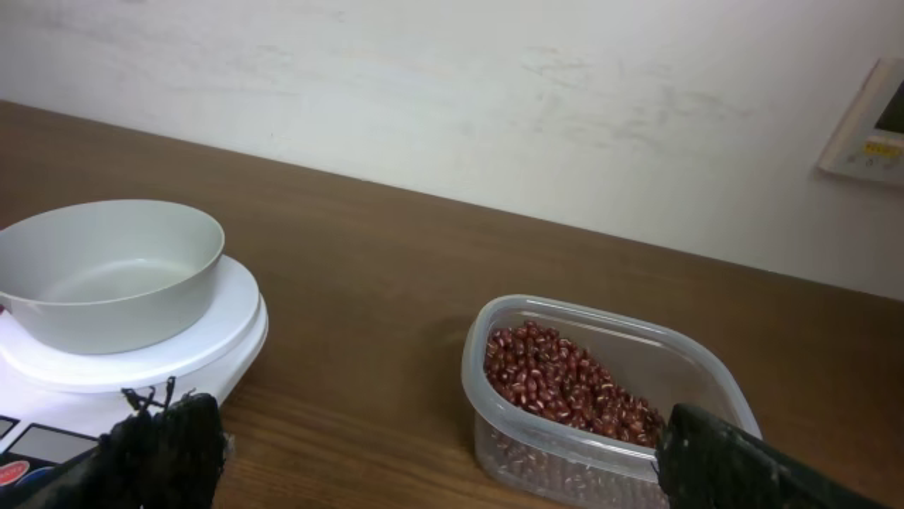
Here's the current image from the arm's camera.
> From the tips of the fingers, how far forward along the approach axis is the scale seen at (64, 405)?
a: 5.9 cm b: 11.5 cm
b
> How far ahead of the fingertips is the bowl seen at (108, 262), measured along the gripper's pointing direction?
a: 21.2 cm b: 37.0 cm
a
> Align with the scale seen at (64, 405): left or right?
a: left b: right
a
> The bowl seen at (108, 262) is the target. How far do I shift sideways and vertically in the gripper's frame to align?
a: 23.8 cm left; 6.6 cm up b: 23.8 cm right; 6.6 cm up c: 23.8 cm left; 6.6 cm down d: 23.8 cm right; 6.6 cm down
c
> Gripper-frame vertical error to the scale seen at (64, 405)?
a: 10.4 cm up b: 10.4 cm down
b
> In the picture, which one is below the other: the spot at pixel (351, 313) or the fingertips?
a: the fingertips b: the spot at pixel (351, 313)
a
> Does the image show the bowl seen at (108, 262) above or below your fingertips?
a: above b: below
a
